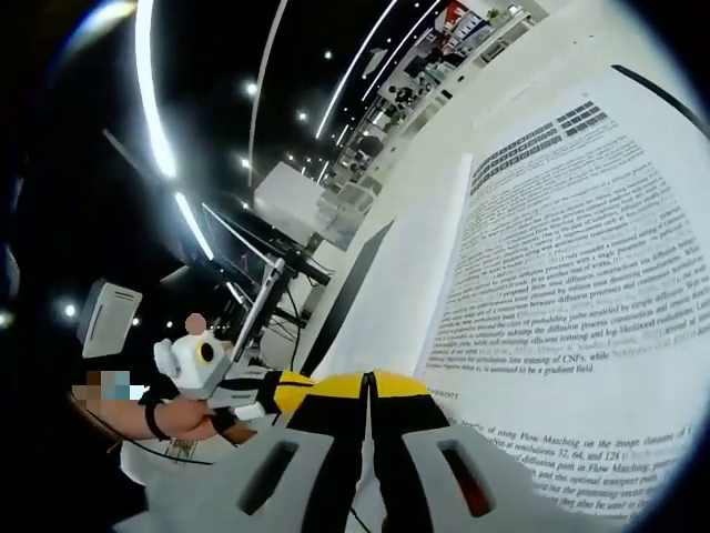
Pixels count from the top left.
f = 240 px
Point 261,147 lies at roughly 3.705 meters from the camera.
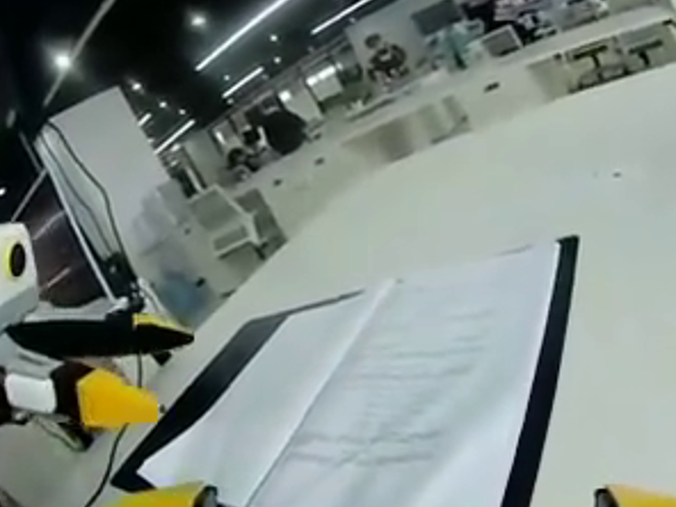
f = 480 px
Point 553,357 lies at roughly 0.286 meters from the camera.
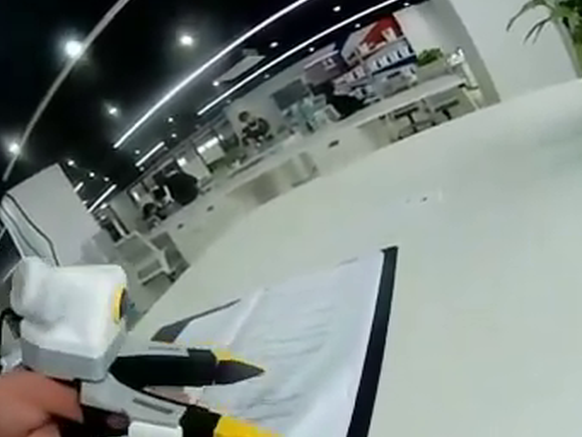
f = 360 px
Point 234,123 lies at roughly 5.568 meters from the camera.
